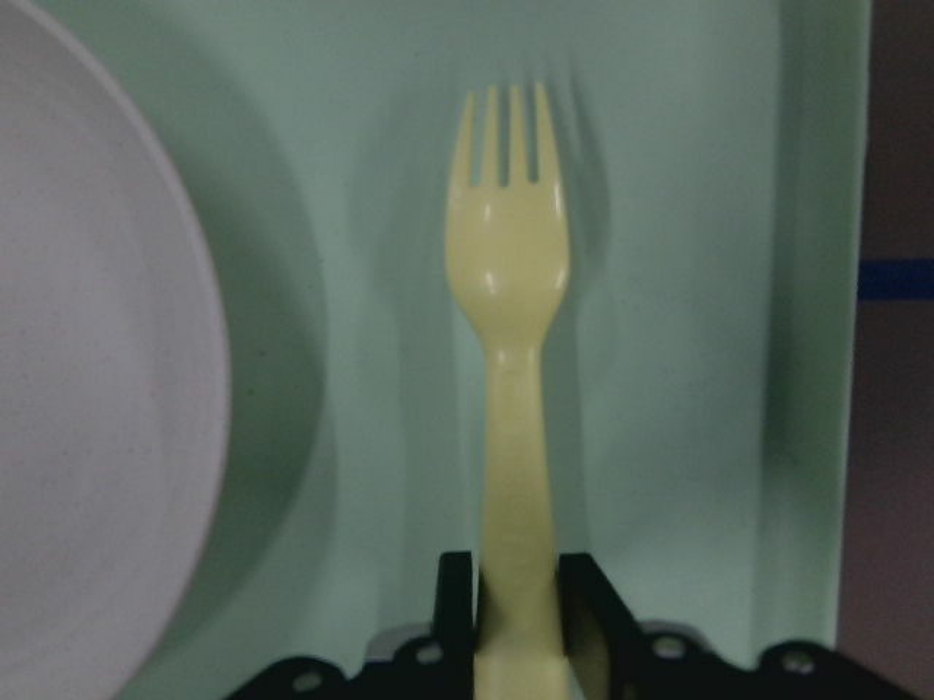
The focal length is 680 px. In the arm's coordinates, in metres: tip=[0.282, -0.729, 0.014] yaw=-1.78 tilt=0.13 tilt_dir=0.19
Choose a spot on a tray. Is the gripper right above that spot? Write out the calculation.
Tray: pixel (688, 363)
Spot straight below the gripper: (520, 596)
Error right in the picture ≈ 0.042 m
Error up in the picture ≈ 0.054 m
Picture right, in the arm's axes = (cos(yaw), sin(yaw)) = (cos(-1.78), sin(-1.78)) = (-0.208, -0.978)
Picture up, in the arm's axes = (-sin(yaw), cos(yaw)) = (0.978, -0.208)
Move = error right × picture right + error up × picture up = 0.042 × (-0.208, -0.978) + 0.054 × (0.978, -0.208) = (0.044, -0.052) m
New position = tip + move = (0.282, -0.729) + (0.044, -0.052) = (0.326, -0.781) m
Length of the move = √(0.044² + (-0.052)²) = 0.068 m
Lined up (within 0.02 m)? 0.068 ≥ 0.02, so no
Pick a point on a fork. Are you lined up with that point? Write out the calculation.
Fork: pixel (512, 276)
Spot straight below the gripper: (520, 596)
Error right in the picture ≈ 0.000 m
Error up in the picture ≈ 0.076 m
Picture right, in the arm's axes = (cos(yaw), sin(yaw)) = (cos(-1.78), sin(-1.78)) = (-0.208, -0.978)
Picture up, in the arm's axes = (-sin(yaw), cos(yaw)) = (0.978, -0.208)
Move = error right × picture right + error up × picture up = 0.000 × (-0.208, -0.978) + 0.076 × (0.978, -0.208) = (0.074, -0.016) m
New position = tip + move = (0.282, -0.729) + (0.074, -0.016) = (0.356, -0.745) m
Length of the move = √(0.074² + (-0.016)²) = 0.076 m
Lined up (within 0.02 m)? 0.076 ≥ 0.02, so no
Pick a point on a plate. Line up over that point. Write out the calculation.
Plate: pixel (88, 379)
Spot straight below the gripper: (520, 596)
Error right in the picture ≈ -0.108 m
Error up in the picture ≈ 0.054 m
Picture right, in the arm's axes = (cos(yaw), sin(yaw)) = (cos(-1.78), sin(-1.78)) = (-0.208, -0.978)
Picture up, in the arm's axes = (-sin(yaw), cos(yaw)) = (0.978, -0.208)
Move = error right × picture right + error up × picture up = -0.108 × (-0.208, -0.978) + 0.054 × (0.978, -0.208) = (0.075, 0.094) m
New position = tip + move = (0.282, -0.729) + (0.075, 0.094) = (0.357, -0.635) m
Length of the move = √(0.075² + 0.094²) = 0.120 m
Lined up to begin with (within 0.02 m)? 0.120 ≥ 0.02, so no
